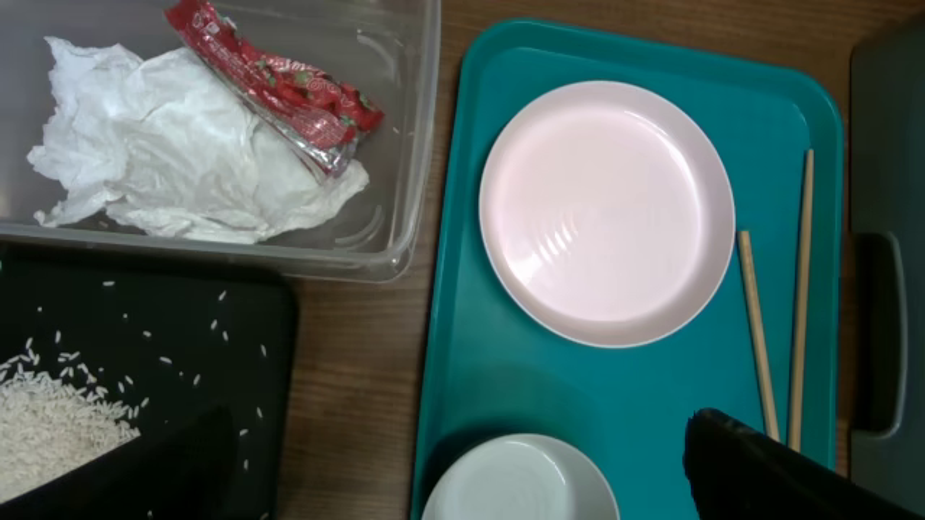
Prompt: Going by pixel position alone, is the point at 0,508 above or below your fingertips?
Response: Below.

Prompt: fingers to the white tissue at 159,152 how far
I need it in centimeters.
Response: 27.7cm.

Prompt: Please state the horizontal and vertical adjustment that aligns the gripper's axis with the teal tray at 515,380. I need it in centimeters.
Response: 3.6cm right, 14.4cm down.

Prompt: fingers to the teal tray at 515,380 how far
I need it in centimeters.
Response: 23.7cm.

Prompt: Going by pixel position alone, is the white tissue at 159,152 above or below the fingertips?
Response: Above.

